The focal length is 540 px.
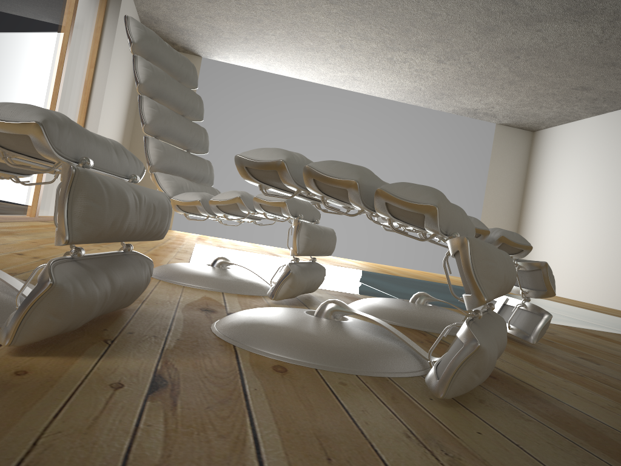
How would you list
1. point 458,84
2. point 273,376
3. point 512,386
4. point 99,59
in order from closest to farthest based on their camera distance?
point 273,376 → point 512,386 → point 99,59 → point 458,84

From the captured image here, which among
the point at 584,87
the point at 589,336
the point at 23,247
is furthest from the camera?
the point at 584,87

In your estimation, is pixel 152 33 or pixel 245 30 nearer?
pixel 152 33

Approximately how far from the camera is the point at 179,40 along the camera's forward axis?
6.94 meters

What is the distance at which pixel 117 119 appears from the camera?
617 cm

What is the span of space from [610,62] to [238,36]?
4.04 meters

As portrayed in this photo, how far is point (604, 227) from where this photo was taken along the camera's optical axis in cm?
663

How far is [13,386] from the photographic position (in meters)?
0.69

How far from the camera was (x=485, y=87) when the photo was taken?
6.74m

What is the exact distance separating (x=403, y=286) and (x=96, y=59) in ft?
12.1

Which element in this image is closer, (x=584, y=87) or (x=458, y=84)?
(x=584, y=87)

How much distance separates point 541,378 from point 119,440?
1099mm

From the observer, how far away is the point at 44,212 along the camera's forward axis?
4.50 meters

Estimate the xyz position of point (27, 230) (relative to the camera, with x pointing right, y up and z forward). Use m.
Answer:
(-1.69, -0.08, 3.22)

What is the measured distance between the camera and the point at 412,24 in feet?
17.2

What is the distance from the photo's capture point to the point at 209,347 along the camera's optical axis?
1.08 m

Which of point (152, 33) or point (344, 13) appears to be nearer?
point (152, 33)

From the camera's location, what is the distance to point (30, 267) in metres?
1.73

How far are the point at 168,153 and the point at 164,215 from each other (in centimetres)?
90

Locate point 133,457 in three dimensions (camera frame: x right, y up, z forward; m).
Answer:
(-0.18, -0.25, 0.55)

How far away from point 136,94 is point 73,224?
6783 mm

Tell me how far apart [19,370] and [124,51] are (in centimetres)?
570

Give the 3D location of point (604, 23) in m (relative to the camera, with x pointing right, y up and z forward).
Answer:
(2.50, 1.65, 4.58)
